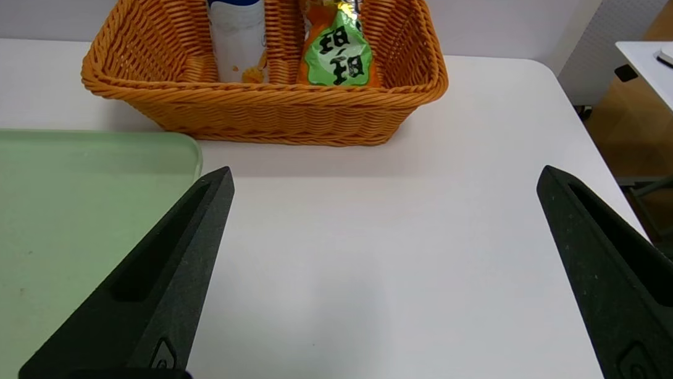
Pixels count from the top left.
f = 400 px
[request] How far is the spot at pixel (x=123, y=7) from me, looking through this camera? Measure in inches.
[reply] 14.8 inches.
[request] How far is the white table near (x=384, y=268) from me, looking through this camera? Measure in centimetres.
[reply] 31.5 centimetres.
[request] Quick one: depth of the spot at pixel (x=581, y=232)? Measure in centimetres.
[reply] 9.7 centimetres.
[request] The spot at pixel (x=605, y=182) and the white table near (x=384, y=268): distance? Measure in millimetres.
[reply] 252 millimetres.
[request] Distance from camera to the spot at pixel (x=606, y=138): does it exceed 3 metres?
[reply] Nope.
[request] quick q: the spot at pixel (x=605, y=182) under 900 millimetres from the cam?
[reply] Yep.
